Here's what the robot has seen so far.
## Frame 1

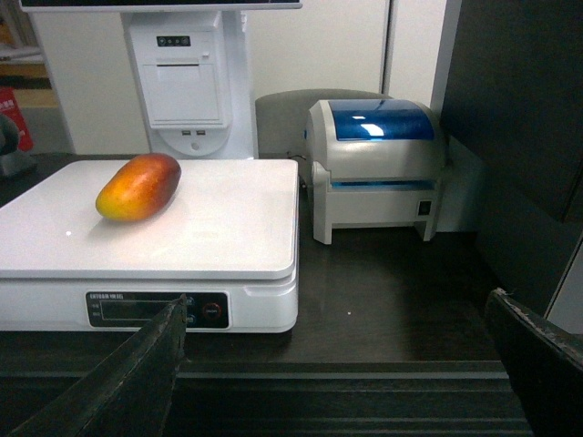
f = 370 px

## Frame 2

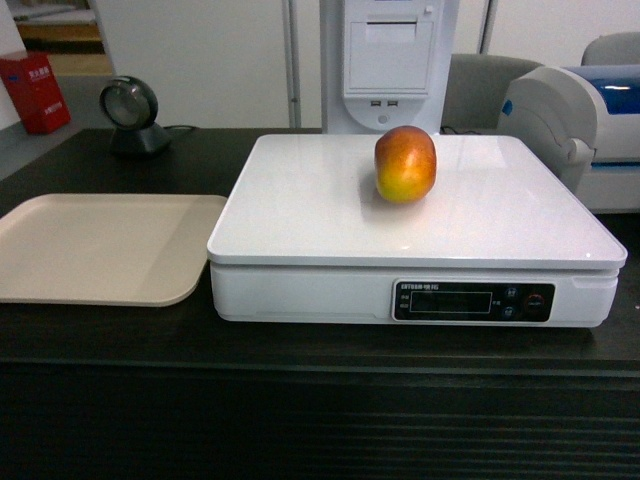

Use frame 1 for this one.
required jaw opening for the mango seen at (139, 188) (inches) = 2.3
